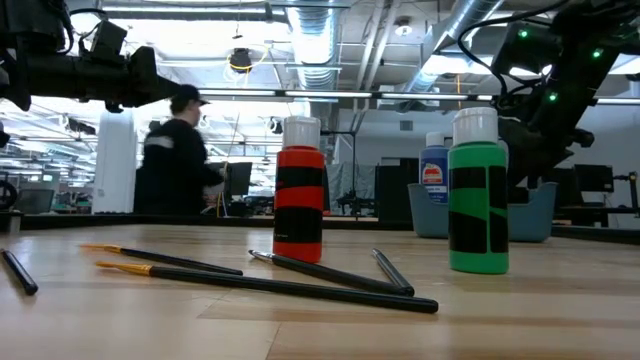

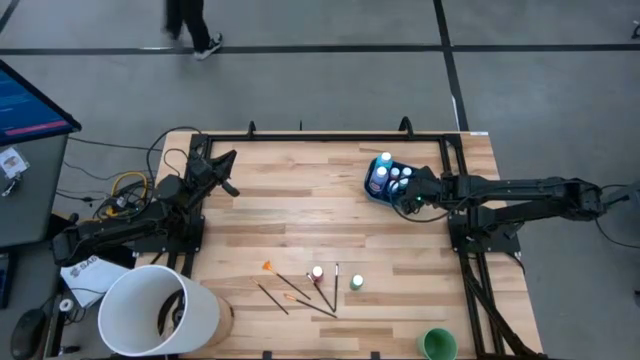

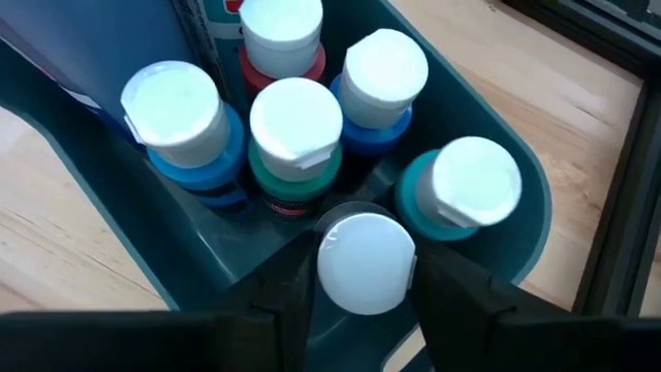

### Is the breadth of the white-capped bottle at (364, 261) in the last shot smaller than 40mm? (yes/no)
Yes.

